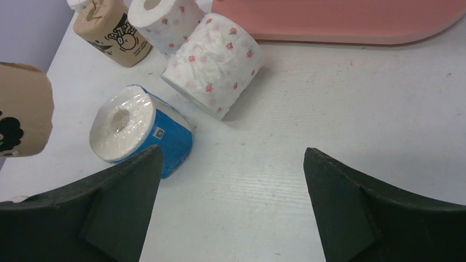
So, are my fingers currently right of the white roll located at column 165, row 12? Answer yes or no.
Yes.
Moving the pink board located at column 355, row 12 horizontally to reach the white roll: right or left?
left
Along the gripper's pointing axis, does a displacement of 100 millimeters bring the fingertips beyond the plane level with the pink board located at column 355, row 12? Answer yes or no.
No.
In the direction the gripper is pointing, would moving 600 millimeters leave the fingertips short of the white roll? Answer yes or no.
No.
